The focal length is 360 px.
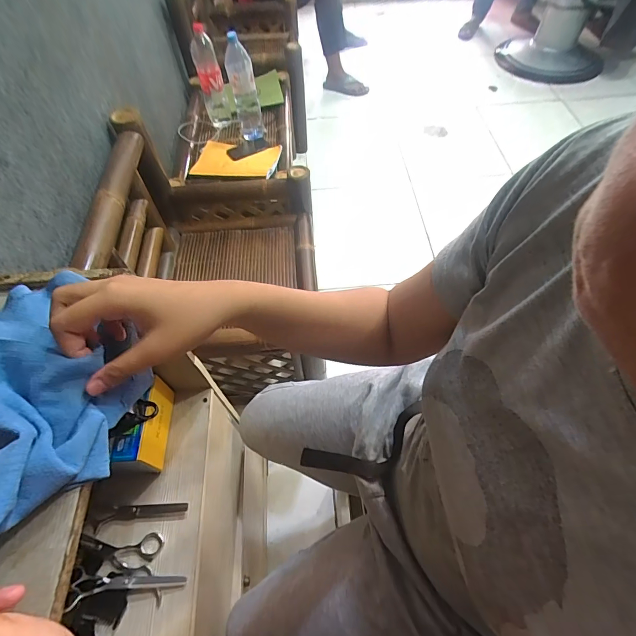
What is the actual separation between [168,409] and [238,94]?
1093 millimetres

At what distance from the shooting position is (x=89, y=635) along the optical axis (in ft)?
1.343

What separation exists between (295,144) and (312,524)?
60.94 inches

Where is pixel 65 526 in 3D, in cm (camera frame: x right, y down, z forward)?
(-16.5, 13.6, 23.7)

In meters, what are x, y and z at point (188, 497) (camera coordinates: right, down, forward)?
(-0.175, 0.242, 0.487)

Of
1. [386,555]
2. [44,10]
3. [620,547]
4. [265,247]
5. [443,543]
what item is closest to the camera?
[620,547]

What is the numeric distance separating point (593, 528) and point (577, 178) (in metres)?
0.191

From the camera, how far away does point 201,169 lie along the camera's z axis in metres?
1.184

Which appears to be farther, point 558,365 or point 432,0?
point 432,0

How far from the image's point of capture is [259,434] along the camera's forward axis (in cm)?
64.3

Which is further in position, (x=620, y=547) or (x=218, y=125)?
(x=218, y=125)

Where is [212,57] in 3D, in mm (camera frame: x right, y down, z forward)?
(-337, -836, 1158)

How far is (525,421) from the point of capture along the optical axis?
21.9 cm

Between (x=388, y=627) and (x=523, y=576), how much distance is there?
31.2 centimetres

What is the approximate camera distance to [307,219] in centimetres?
111.8

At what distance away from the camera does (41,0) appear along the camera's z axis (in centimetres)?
70.7

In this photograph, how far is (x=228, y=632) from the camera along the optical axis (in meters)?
0.557

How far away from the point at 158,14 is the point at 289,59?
0.470m

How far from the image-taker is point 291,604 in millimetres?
496

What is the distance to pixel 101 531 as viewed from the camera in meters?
0.466

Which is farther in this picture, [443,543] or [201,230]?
[201,230]

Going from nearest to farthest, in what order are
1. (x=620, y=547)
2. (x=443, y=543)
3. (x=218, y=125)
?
1. (x=620, y=547)
2. (x=443, y=543)
3. (x=218, y=125)

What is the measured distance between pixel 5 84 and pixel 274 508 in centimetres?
113.3
